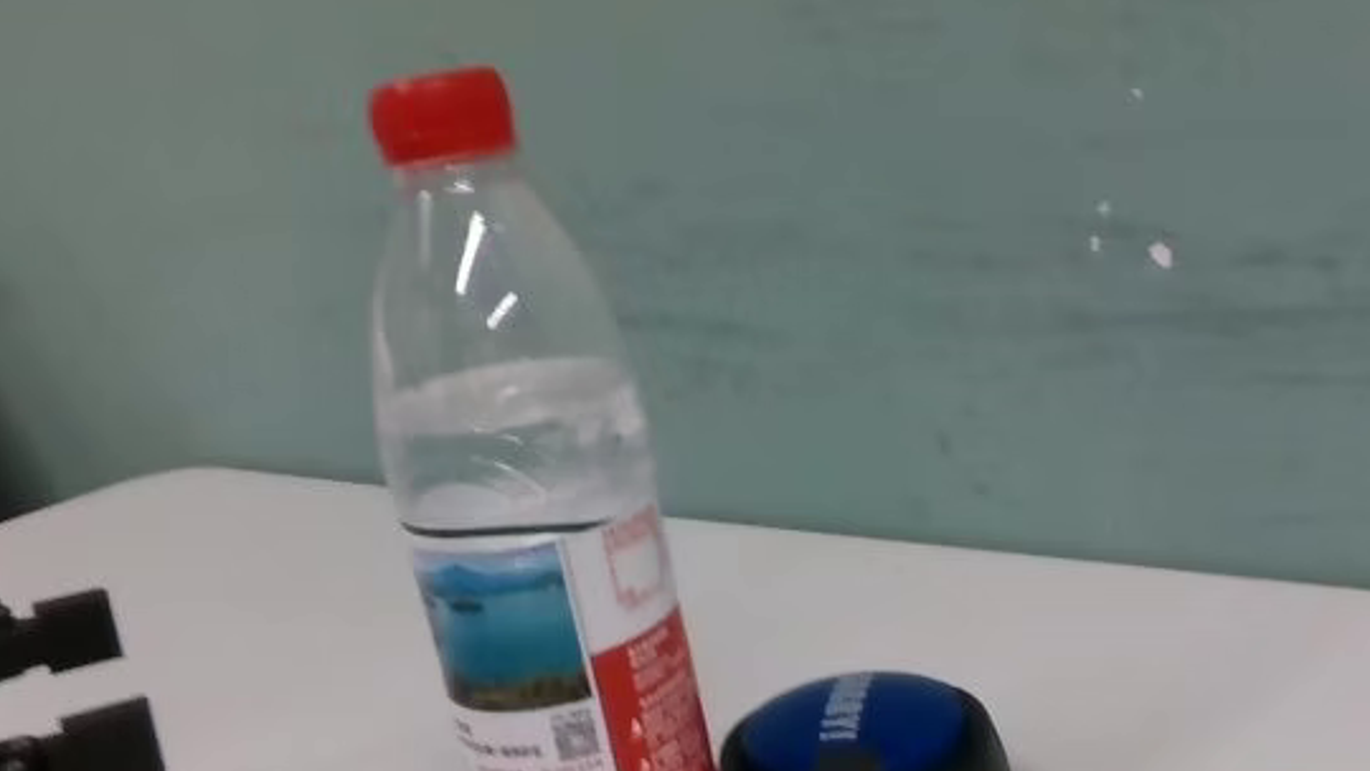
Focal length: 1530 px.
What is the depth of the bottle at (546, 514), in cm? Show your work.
True span ≈ 5.8 cm
Edges: (414, 548), (653, 488)
Apparent span = √((653 - 414)² + (548 - 488)²) = 246 px
Distance = focal length · true span / apparent span = 1530 · 5.8 / 246 = 36.1 cm
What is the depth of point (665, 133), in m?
0.681
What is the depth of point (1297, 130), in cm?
51.3
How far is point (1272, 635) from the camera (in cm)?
53.2
